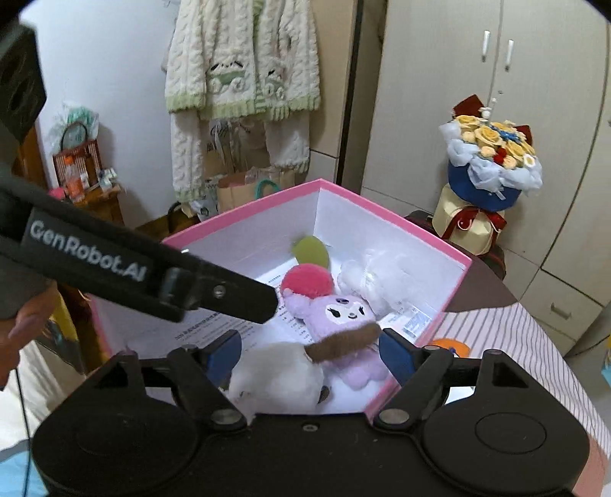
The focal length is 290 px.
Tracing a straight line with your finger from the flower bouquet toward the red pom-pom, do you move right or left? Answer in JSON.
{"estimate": "left"}
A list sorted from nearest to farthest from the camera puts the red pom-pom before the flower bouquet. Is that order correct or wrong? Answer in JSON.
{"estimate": "correct"}
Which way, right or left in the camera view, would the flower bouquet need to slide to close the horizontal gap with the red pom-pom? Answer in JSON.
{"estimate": "left"}
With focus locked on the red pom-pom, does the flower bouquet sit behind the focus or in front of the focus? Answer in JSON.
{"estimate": "behind the focus"}
